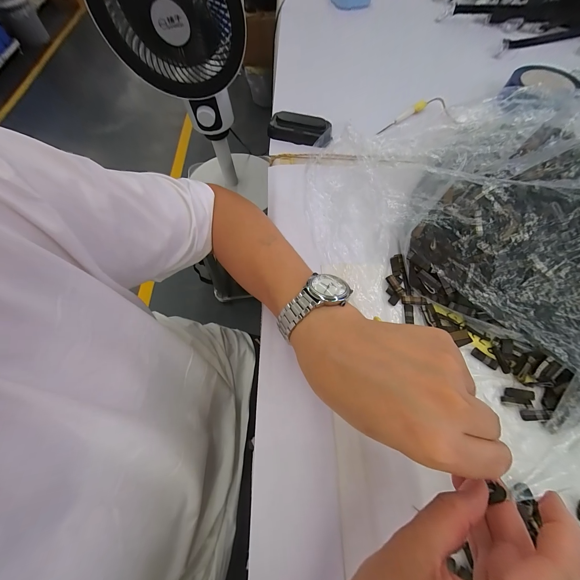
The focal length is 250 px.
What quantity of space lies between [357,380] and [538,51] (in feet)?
2.879

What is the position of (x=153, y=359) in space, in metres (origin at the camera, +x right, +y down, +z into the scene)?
(-0.139, 0.071, 0.249)

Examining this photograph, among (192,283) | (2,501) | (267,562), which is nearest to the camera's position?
(2,501)

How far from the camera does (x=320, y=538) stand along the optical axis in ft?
0.694

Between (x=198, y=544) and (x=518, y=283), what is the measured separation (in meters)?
0.497

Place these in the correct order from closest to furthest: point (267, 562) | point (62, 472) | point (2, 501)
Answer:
point (2, 501)
point (62, 472)
point (267, 562)

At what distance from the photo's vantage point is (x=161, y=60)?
0.417 m

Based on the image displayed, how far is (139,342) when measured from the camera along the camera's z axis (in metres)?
0.231

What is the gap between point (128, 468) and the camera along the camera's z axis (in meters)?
0.212

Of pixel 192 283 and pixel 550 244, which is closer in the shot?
pixel 550 244

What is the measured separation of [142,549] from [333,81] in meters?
1.239

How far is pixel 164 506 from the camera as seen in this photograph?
0.252m

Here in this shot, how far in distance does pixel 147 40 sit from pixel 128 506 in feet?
2.119

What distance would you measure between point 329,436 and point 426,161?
347 mm

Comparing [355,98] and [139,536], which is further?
[355,98]

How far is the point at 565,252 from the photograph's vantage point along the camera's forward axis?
23.3 centimetres

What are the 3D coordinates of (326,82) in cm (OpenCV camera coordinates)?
(13.6, -77.2, 91.3)

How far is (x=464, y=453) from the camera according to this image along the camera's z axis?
133 millimetres

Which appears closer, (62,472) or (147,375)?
(62,472)

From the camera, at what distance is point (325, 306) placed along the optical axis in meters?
0.206

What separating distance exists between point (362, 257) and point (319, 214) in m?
0.094

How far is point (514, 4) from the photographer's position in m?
0.589

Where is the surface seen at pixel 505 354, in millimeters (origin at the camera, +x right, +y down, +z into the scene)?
(240, 72, 273)
